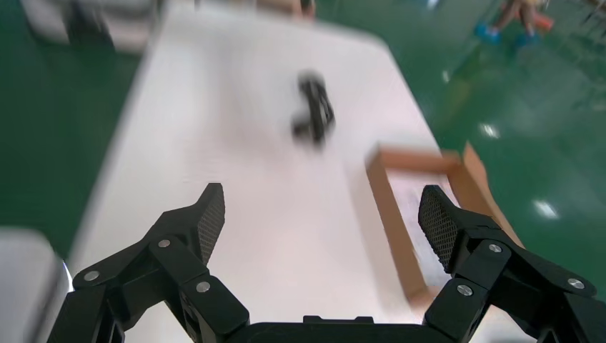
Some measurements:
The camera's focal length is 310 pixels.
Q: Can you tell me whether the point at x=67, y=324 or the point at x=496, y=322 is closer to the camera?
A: the point at x=67, y=324
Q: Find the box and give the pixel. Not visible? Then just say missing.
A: x=397, y=227
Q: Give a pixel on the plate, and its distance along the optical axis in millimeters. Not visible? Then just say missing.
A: missing
